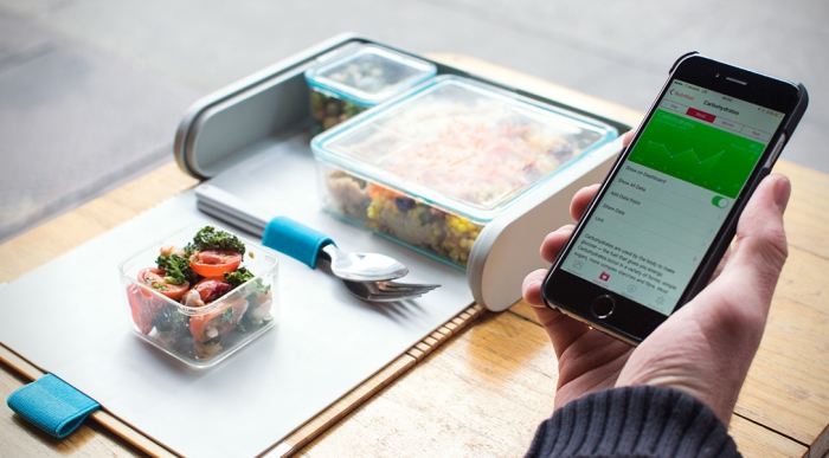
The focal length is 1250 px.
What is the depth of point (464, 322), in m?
0.665
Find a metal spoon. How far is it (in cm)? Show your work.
Pixel: (331, 251)
Opposite edges: (195, 194), (399, 277)
Apparent size = √((399 - 195)² + (277 - 194)²) = 220 px
True size ≈ 12.5 cm
Depth = focal length × true size / apparent size = 1250 × 12.5 / 220 = 71.0 cm
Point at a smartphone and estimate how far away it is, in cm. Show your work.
Pixel: (674, 198)
Opposite edges: (586, 323), (759, 75)
Apparent size = √((759 - 586)² + (323 - 75)²) = 302 px
True size ≈ 14.0 cm
Depth = focal length × true size / apparent size = 1250 × 14.0 / 302 = 57.9 cm
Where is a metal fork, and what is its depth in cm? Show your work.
Pixel: (257, 225)
Opposite edges: (195, 192), (411, 298)
Apparent size = √((411 - 195)² + (298 - 192)²) = 241 px
True size ≈ 14.0 cm
Depth = focal length × true size / apparent size = 1250 × 14.0 / 241 = 72.6 cm
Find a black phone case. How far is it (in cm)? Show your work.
Pixel: (730, 224)
Opposite edges: (611, 333), (801, 84)
Apparent size = √((801 - 611)² + (333 - 84)²) = 313 px
True size ≈ 14.2 cm
Depth = focal length × true size / apparent size = 1250 × 14.2 / 313 = 56.7 cm
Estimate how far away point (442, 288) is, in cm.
69.0
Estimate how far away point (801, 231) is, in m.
0.757
